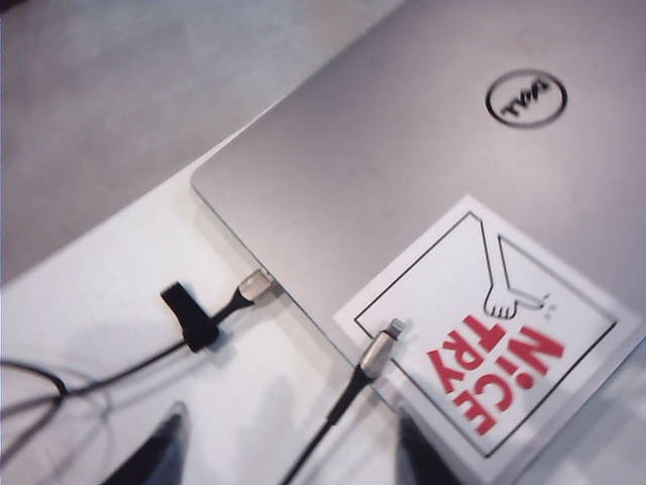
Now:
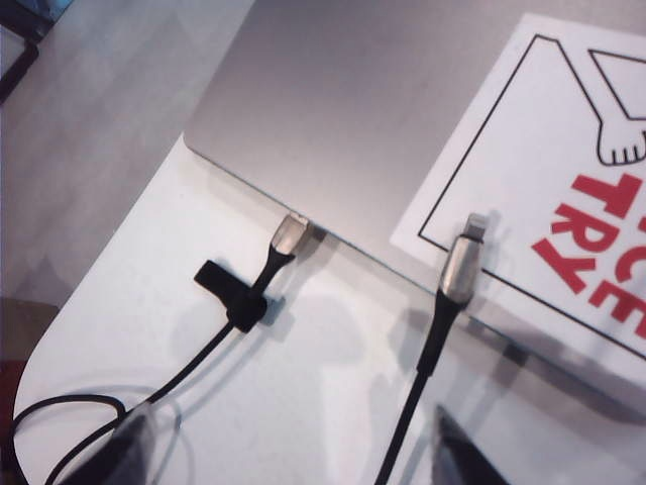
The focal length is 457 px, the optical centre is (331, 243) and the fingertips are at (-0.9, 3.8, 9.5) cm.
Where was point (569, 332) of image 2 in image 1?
[436, 419]
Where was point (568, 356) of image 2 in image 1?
[431, 435]
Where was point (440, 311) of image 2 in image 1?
[355, 380]
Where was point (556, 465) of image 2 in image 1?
out of view
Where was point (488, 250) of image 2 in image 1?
[398, 346]
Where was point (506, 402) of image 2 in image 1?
[381, 460]
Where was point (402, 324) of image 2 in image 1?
[322, 381]
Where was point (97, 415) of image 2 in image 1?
[30, 387]
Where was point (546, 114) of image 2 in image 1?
[460, 267]
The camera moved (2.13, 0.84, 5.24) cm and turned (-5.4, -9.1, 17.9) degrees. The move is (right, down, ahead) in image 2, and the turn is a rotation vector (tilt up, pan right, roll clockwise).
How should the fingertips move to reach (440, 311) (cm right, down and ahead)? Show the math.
Same point in image 1: (355, 380)
Lens distortion: small
With the camera's turn undone = (355, 380) rotated by (5.4, 9.1, -17.9) degrees = (461, 313)
Parallax in x = 461 - 440 = 21 px
Pixels from centre = 461 - 331 = 130 px
Depth = (focal length * move right - pixels from centre * move ahead) / parallax = (457 * 2.13 - 130 * 5.24) / 21 = (973.41 - 681.2) / 21 = 292.21 / 21 = 13.9 cm
Right of the camera = (x - centre x) * depth / focal length = (440 - 331) * 13.9 / 457 = 3.3 cm
Down from the camera = (y - centre y) * depth / focal length = (311 - 243) * 13.9 / 457 = 2.1 cm
From the fingertips = (right, down, depth) - fingertips = (3.3, 2.1, 13.9) - (-0.9, 3.8, 9.5) = (4.2, -1.7, 4.4) cm
Between the fingers? no
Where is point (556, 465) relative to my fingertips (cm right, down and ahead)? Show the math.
Same point in image 1: out of view, so can't triangulate
Depth by eye: about 13.1 cm
Right of the camera = (x - centre x) * depth / focal length = (556 - 331) * 13.1 / 457 = 6.4 cm
Down from the camera = (y - centre y) * depth / focal length = (465 - 243) * 13.1 / 457 = 6.4 cm
From the fingertips = (right, down, depth) - fingertips = (6.4, 6.4, 13.1) - (-0.9, 3.8, 9.5) = (7.3, 2.6, 3.6) cm
Between the fingers? no
